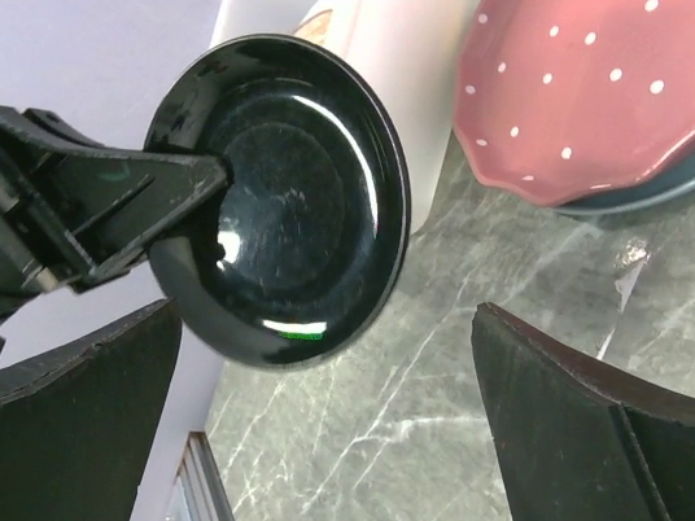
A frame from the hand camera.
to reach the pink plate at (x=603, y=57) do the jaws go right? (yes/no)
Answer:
yes
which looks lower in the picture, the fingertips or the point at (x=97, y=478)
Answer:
the point at (x=97, y=478)
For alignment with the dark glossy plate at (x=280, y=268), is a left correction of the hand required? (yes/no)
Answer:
yes
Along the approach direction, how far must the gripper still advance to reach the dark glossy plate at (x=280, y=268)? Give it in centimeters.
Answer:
6.6 cm
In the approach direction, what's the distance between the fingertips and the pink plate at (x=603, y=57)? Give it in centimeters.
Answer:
16.9 cm
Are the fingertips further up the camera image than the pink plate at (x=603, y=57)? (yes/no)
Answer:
no
